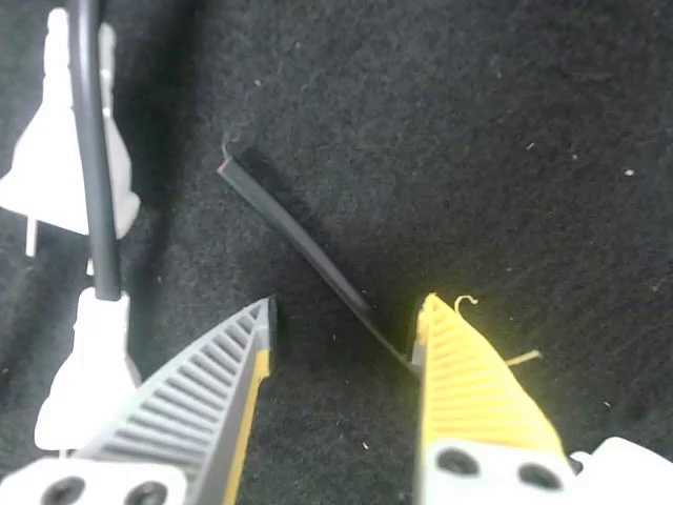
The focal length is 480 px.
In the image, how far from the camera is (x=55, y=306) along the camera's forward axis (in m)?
0.11

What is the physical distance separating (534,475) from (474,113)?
7.2 centimetres

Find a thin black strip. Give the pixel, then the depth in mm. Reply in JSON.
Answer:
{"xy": [301, 241], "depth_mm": 113}

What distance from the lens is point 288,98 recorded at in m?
0.10

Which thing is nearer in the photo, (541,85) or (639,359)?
(541,85)

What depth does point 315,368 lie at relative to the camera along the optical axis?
126mm

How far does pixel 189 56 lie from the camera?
0.326ft

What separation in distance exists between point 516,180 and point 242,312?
0.234ft

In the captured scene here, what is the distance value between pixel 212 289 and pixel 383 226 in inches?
1.75

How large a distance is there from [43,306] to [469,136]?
4.19 inches

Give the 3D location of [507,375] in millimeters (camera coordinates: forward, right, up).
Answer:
(92, 35, -25)

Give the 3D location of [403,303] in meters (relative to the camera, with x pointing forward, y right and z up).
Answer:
(0.121, 0.020, -0.015)

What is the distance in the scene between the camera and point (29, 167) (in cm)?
9.0

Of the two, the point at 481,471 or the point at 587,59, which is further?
the point at 587,59

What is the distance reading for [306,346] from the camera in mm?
124

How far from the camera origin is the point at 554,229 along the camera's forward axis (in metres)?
0.12

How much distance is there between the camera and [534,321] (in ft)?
0.41

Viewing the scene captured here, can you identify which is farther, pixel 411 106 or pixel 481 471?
pixel 411 106
